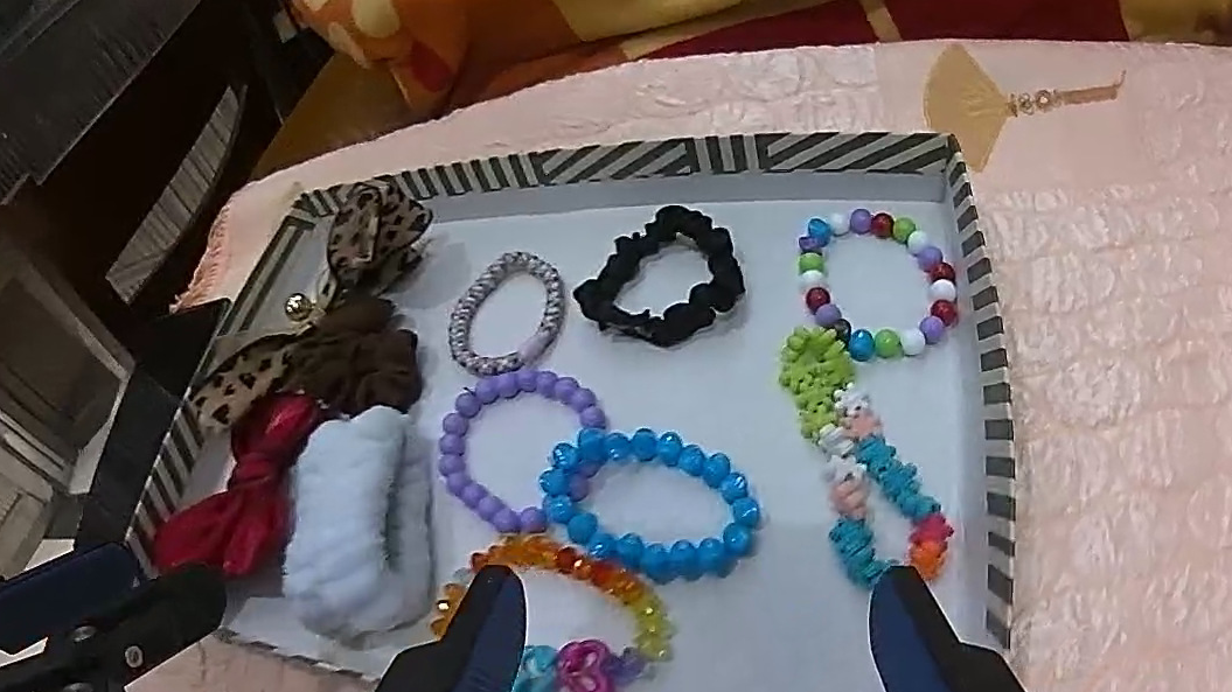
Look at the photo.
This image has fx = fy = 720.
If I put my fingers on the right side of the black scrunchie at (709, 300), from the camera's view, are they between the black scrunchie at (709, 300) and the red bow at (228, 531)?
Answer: no
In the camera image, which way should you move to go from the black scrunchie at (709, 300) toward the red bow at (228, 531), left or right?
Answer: left
